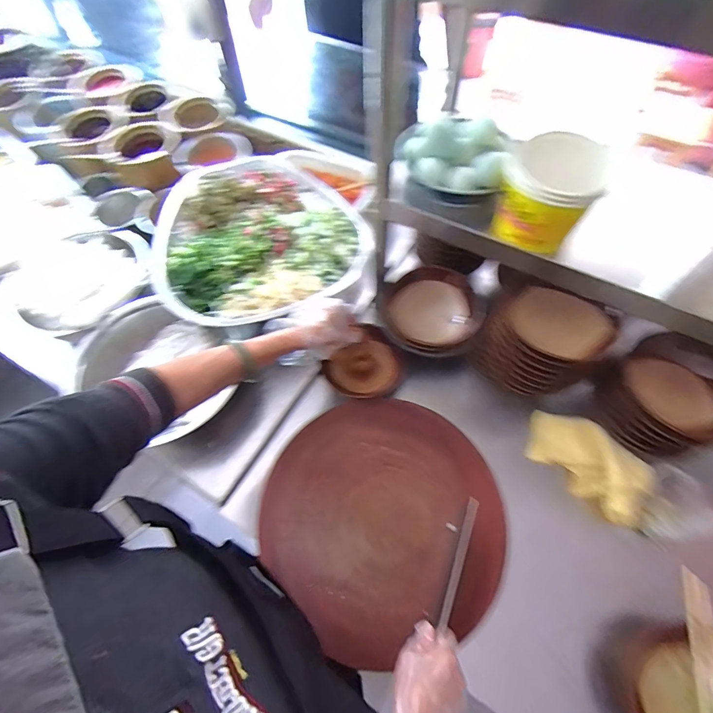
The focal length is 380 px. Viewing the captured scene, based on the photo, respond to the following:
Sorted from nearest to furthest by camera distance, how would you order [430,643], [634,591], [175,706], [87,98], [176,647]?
[175,706], [176,647], [430,643], [634,591], [87,98]

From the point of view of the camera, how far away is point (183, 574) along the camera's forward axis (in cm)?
26.9

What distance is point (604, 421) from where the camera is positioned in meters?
0.679

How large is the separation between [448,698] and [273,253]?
0.693 metres

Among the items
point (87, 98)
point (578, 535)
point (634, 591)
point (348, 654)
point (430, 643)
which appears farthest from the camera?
point (87, 98)

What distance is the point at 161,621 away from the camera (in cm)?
22.8

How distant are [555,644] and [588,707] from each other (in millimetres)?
94

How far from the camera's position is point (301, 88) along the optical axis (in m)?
1.331

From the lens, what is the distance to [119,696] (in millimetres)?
178

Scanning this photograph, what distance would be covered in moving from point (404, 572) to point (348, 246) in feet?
1.878

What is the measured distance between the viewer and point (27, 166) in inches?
36.64

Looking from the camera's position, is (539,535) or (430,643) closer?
(430,643)

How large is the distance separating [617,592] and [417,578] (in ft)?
1.387

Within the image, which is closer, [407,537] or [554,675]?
[407,537]

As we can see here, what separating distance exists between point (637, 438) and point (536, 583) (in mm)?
367

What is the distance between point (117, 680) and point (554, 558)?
829mm

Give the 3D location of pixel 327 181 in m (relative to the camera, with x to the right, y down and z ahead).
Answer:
(-0.076, -0.458, 0.989)

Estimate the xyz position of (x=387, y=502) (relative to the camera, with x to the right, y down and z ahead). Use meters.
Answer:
(0.050, 0.238, 0.626)

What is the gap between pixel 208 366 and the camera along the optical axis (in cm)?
45.4

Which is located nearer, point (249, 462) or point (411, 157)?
point (411, 157)

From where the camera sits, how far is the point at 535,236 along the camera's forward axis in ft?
1.694

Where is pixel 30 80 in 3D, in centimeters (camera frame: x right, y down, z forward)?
(-83.5, -70.7, 95.9)

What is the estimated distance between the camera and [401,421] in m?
0.689
